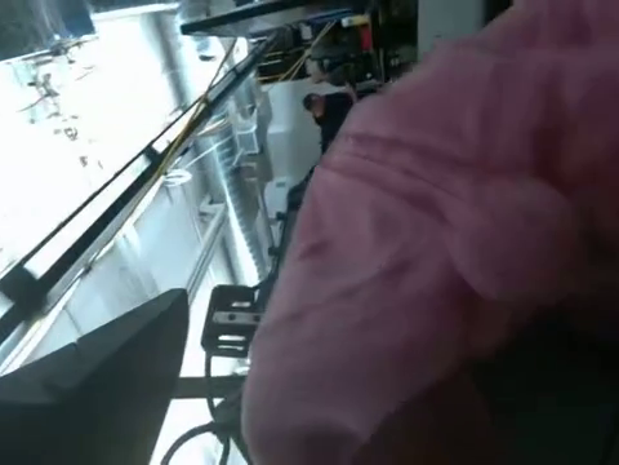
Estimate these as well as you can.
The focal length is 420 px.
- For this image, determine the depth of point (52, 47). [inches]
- Around 87.7 in.
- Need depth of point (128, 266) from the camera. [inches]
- Around 123.6 in.
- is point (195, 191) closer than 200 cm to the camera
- Nope.
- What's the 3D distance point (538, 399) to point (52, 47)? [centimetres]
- Around 280.8 cm.
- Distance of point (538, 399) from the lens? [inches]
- Around 3.1 in.
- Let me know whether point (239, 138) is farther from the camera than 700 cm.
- Nope.
